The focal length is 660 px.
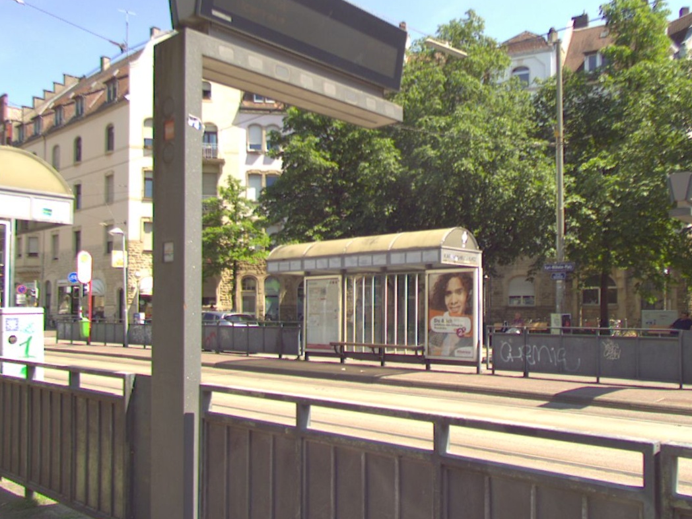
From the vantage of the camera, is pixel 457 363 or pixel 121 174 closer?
pixel 457 363

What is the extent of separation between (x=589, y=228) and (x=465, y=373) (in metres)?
13.1

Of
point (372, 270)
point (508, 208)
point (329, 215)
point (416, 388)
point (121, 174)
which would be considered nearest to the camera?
point (416, 388)

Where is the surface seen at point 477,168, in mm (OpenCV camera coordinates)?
(4506, -3012, 22469)

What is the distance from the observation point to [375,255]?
13520mm

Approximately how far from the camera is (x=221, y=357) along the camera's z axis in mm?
18675

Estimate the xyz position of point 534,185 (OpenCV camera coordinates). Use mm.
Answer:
(6850, -2609, 23810)

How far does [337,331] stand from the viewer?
52.0 feet

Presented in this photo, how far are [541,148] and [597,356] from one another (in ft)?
41.7

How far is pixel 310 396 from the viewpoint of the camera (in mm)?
11153

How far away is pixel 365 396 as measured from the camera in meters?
11.1

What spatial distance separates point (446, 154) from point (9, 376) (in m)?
19.4

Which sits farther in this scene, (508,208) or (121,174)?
(121,174)

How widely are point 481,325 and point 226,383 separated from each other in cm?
532

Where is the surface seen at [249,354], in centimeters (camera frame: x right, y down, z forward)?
(-266, 258, 1830)

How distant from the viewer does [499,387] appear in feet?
35.9

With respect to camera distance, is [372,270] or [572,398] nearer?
[572,398]

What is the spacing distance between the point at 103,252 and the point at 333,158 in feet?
78.6

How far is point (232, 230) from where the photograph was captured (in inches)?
1589

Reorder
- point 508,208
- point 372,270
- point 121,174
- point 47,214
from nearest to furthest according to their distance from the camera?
point 47,214 < point 372,270 < point 508,208 < point 121,174

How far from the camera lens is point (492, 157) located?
23.7 metres

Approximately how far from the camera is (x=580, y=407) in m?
9.65

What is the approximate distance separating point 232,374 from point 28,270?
44987 millimetres
